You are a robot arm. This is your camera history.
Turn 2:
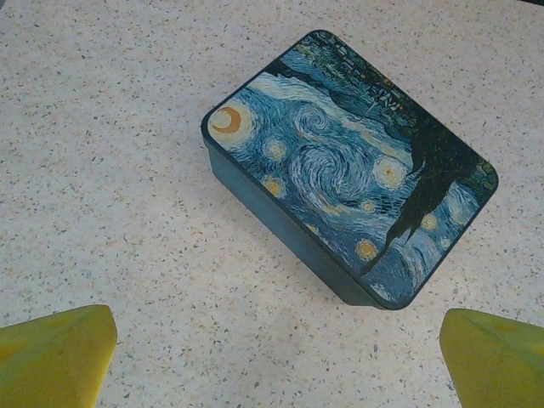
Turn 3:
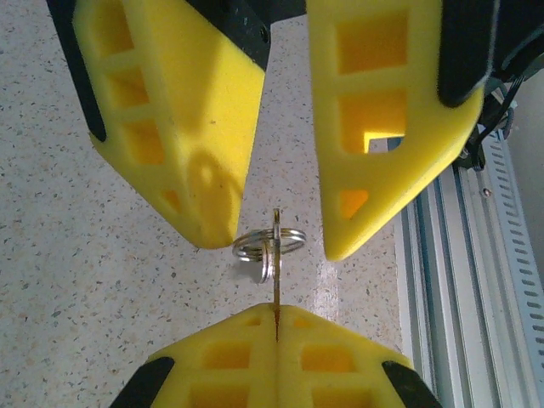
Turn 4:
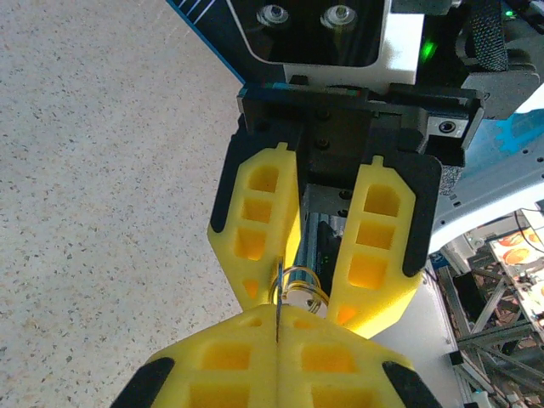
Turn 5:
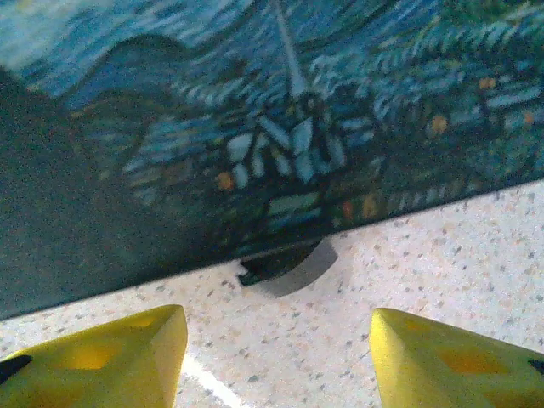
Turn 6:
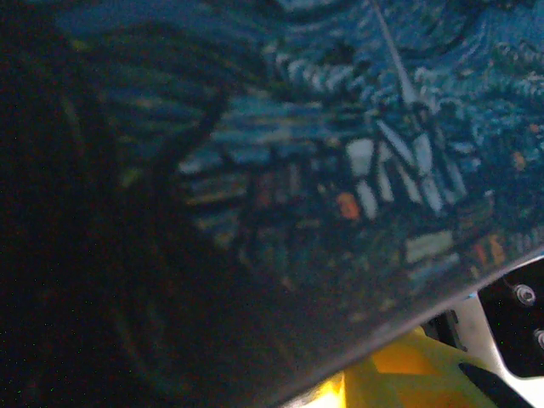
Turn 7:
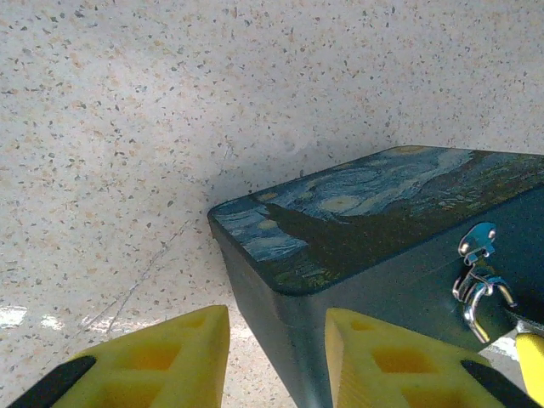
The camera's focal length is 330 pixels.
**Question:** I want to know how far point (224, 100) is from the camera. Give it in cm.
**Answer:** 21.2

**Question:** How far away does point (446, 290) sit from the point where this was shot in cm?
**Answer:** 13.8

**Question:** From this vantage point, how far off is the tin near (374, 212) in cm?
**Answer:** 15.7

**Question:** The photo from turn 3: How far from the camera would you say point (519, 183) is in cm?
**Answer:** 39.5

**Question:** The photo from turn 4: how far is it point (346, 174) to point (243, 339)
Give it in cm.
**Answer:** 9.6

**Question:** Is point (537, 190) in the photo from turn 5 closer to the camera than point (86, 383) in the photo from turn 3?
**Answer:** Yes

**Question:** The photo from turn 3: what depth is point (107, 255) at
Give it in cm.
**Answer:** 22.8

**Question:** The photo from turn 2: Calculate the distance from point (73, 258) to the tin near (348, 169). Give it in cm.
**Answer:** 21.7

